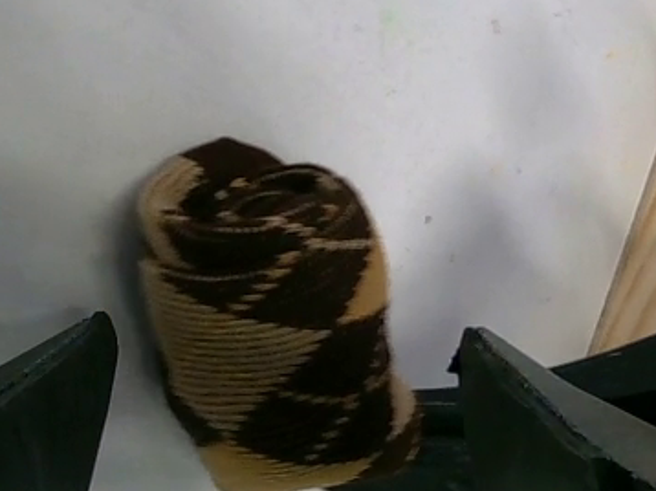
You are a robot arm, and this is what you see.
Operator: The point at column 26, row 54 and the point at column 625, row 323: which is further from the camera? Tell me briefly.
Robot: The point at column 625, row 323, I'd say.
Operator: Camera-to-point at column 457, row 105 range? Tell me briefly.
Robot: That's 10.2 in.
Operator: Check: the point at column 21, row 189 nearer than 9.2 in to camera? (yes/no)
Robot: yes
